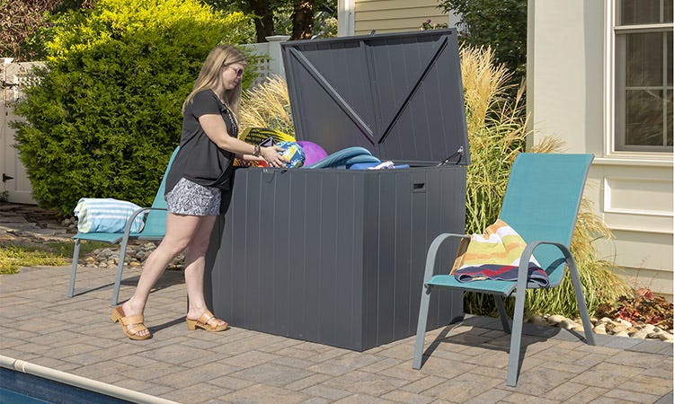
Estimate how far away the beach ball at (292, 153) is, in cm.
589.5
